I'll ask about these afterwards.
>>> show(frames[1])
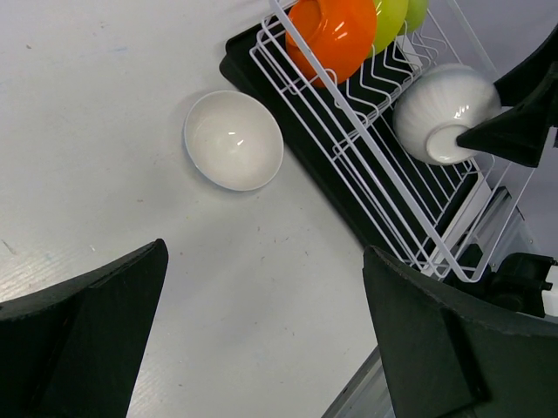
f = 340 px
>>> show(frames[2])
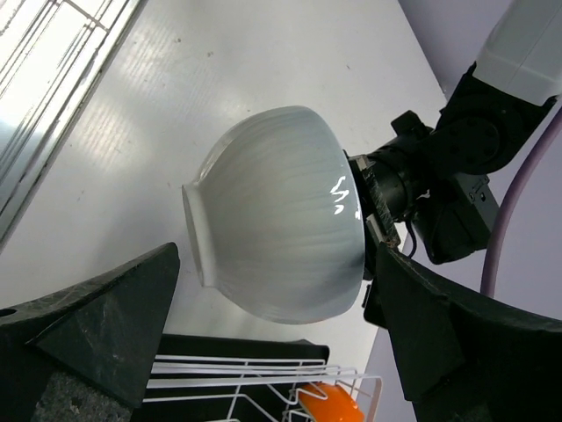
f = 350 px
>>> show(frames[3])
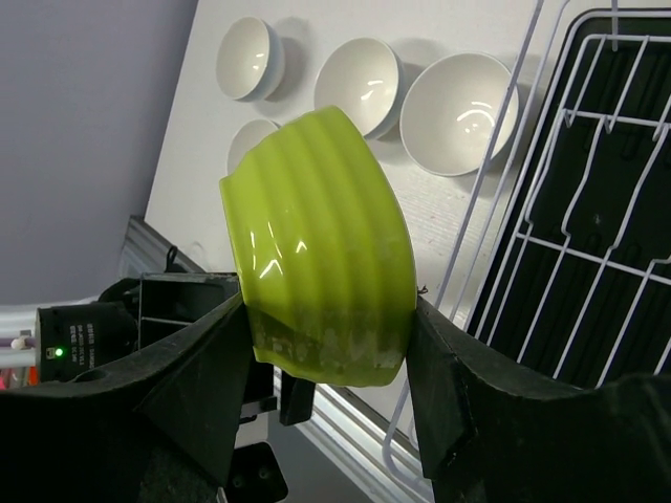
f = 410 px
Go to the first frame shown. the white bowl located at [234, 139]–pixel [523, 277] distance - 45.1 cm
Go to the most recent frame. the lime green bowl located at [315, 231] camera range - 12.1 cm
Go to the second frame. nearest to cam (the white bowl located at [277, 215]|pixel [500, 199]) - the white bowl located at [277, 215]
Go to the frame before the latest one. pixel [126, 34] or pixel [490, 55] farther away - pixel [126, 34]
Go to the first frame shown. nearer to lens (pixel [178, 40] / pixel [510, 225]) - pixel [178, 40]
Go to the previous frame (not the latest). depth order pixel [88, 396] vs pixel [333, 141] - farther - pixel [333, 141]
